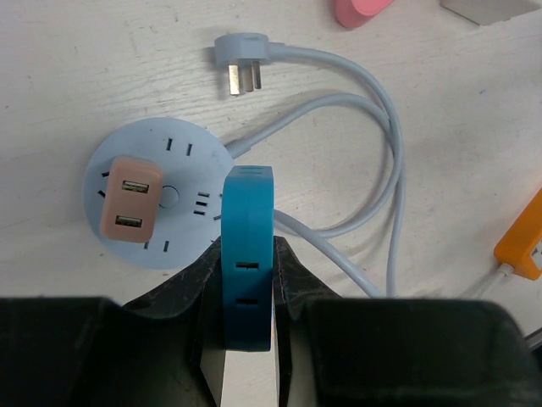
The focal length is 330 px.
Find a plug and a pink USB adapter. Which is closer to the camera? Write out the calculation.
Plug: pixel (136, 178), depth ≈ 16.4 cm
Pink USB adapter: pixel (352, 13), depth ≈ 24.2 cm
Compare the depths: 16.4 < 24.2
Closer: plug
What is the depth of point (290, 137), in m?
0.269
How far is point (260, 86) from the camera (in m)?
0.227
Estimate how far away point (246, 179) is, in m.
0.110
